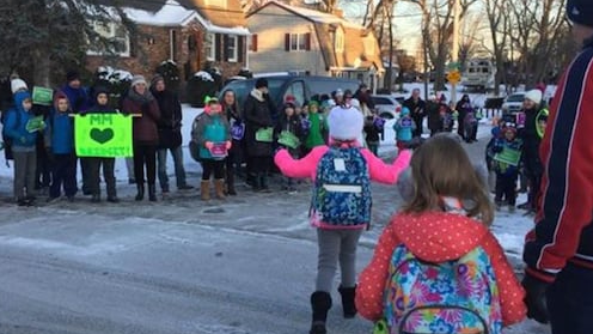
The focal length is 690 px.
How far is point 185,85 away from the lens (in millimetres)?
32845

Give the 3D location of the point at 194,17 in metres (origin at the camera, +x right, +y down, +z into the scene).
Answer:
(-5.59, -8.17, 37.47)

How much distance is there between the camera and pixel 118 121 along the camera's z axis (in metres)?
10.2

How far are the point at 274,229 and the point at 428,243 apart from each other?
6.02 m

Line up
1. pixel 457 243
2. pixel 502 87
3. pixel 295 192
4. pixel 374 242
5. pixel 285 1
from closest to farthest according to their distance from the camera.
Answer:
pixel 457 243 < pixel 374 242 < pixel 295 192 < pixel 285 1 < pixel 502 87

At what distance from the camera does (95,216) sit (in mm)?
9082

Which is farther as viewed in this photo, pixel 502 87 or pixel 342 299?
pixel 502 87

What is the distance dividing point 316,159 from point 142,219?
15.4 feet

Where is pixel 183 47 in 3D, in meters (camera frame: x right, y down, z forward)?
(-6.24, -6.60, 37.82)

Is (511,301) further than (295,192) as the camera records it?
No

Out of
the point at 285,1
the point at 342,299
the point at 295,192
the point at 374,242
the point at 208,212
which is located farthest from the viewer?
the point at 285,1

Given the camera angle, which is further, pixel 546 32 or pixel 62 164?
pixel 546 32

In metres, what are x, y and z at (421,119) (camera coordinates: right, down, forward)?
(3.88, -1.49, 21.53)

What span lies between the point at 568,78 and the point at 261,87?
942cm

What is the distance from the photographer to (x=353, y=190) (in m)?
4.70

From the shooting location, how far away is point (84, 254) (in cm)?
707

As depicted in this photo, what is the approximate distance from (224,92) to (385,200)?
3.79 m

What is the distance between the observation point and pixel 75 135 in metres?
10.0

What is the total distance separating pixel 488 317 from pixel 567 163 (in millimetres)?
636

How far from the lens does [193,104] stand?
31.1 metres

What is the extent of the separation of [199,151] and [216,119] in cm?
57

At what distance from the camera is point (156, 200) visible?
34.0ft

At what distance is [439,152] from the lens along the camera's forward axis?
2736 millimetres
